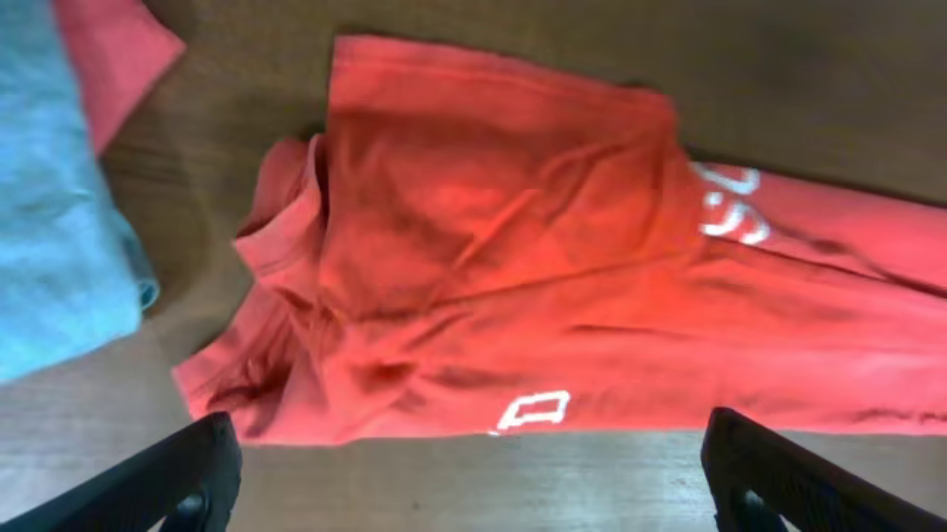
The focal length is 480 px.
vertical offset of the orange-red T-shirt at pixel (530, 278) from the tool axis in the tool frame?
down 0.041m
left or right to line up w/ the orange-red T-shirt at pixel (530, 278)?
right
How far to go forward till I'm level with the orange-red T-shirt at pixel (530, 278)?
0.148m
